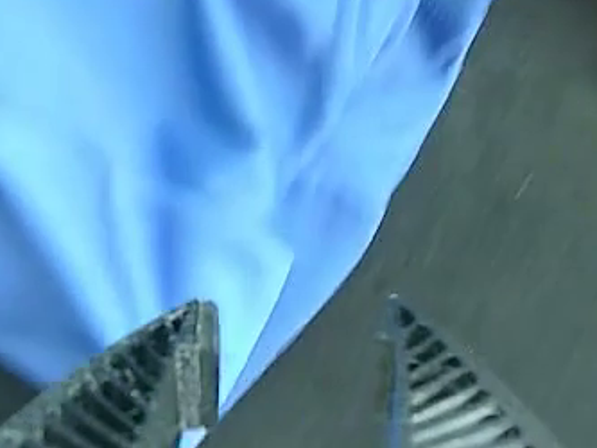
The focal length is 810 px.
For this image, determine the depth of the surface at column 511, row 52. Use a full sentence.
The depth of the surface at column 511, row 52 is 27cm.

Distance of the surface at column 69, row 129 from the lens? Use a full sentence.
From where the picture was taken, the surface at column 69, row 129 is about 23cm away.

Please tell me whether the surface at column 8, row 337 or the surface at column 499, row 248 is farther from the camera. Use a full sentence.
Comparing the surface at column 499, row 248 and the surface at column 8, row 337, the more distant object is the surface at column 499, row 248.

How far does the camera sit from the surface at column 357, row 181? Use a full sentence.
The range from the camera to the surface at column 357, row 181 is 26cm.

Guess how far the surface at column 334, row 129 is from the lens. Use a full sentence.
The range from the camera to the surface at column 334, row 129 is 25cm.

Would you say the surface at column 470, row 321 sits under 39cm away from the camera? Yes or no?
Yes.

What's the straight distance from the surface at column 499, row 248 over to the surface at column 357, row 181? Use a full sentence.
The distance separating the surface at column 499, row 248 and the surface at column 357, row 181 is roughly 6cm.

